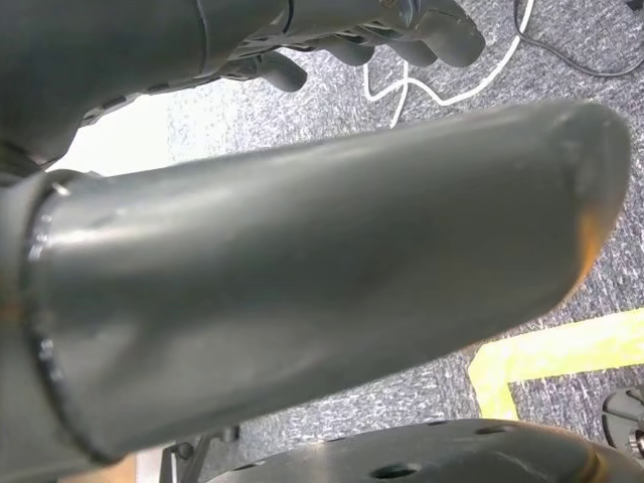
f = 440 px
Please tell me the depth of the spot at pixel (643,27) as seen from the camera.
41.2 cm
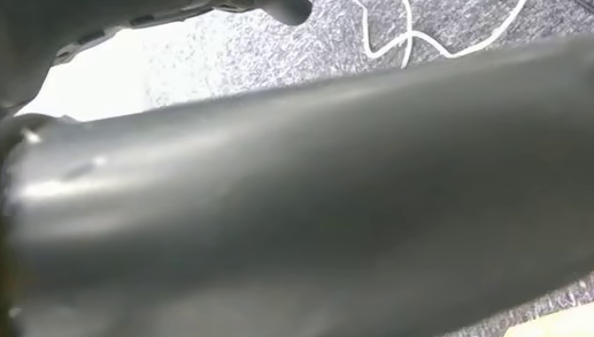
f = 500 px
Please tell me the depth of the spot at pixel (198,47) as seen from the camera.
110.2 cm
